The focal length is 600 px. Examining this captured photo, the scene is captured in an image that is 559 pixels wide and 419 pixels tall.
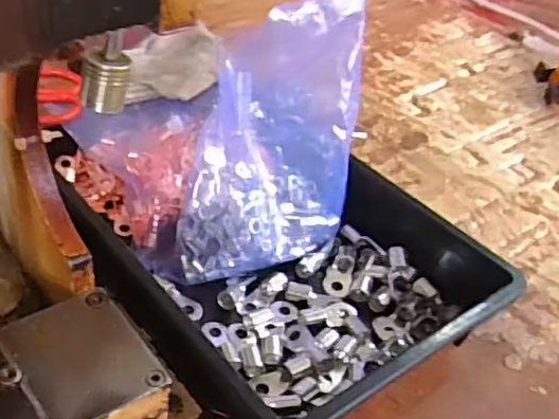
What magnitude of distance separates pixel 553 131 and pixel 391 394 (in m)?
0.442

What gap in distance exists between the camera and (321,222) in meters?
0.540

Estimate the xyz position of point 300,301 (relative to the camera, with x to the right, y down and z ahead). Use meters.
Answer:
(0.014, 0.077, 0.507)

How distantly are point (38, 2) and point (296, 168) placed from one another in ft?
1.156

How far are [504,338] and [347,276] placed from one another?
5.09 inches

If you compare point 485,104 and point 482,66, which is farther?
point 482,66

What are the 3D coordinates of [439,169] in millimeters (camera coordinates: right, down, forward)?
(158, -36, 691)

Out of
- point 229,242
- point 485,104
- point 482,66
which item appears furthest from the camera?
point 482,66

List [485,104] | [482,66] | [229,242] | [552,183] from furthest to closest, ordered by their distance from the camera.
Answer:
[482,66], [485,104], [552,183], [229,242]

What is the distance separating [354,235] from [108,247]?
226 mm

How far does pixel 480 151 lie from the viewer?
2.408 feet

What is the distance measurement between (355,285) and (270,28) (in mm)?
215

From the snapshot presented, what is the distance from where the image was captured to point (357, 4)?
0.484 metres

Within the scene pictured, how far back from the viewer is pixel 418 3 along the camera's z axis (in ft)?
3.275

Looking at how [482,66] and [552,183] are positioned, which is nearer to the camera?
[552,183]

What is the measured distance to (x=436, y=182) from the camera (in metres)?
0.671

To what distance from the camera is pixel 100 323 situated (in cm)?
35.1

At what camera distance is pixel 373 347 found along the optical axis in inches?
18.98

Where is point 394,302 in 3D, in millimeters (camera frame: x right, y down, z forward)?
(88, 77, 511)

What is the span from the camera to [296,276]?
1.738 feet

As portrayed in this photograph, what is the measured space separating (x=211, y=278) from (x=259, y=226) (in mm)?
59

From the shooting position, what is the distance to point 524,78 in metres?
0.872
